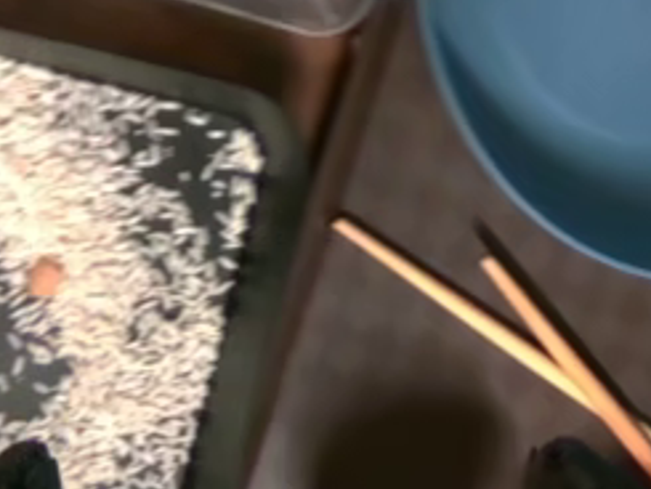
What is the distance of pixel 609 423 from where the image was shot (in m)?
0.329

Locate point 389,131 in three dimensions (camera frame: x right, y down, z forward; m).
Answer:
(0.022, -0.039, 0.296)

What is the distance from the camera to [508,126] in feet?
0.963

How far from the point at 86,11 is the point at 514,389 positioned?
0.658 feet

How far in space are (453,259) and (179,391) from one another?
4.17 inches

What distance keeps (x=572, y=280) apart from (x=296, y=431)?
0.373 feet

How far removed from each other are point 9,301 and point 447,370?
0.505ft

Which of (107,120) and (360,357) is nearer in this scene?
(107,120)

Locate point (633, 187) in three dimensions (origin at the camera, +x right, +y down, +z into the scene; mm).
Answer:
(109, -21, 311)

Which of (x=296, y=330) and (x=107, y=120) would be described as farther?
(x=296, y=330)

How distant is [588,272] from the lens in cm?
32.1

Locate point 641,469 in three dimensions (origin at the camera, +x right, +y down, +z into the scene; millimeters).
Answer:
(119, 84, 337)

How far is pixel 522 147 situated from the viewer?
293 mm

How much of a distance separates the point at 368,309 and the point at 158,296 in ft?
0.239

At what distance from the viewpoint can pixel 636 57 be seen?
0.310 metres

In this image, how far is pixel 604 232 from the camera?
284 mm

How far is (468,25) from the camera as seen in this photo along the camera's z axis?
29.0 cm

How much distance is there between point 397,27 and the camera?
29.0 centimetres

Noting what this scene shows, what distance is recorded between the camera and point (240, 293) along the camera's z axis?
0.970 feet

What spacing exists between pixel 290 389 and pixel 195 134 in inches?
3.73

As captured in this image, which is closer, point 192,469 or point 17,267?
point 17,267
